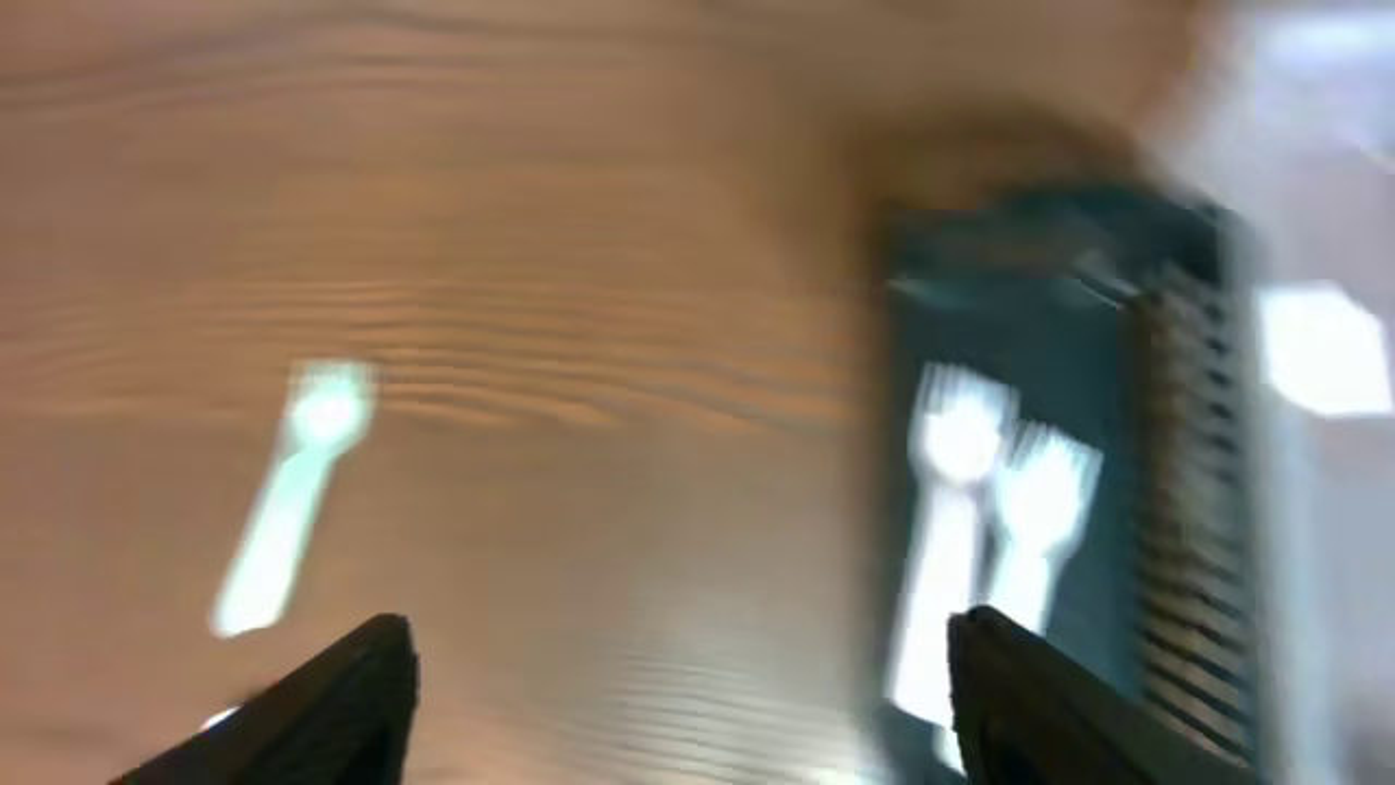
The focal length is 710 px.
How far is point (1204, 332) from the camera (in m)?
0.32
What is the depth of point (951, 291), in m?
0.35
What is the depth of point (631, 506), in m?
0.37
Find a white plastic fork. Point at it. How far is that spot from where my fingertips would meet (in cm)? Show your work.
Where the fingertips would meet: at (695, 644), depth ~ 9.5 cm
White plastic fork: at (328, 415), depth ~ 39.8 cm
Ahead = object depth - fingertip depth = 39.8 - 9.5 = 30.3 cm
Right of the fingertips ~ -21.1 cm
Down from the fingertips ~ -2.1 cm
Distance = sqrt(ahead**2 + right**2 + down**2) = sqrt(30.3**2 + (-21.1)**2 + (-2.1)**2) = 37.0 cm
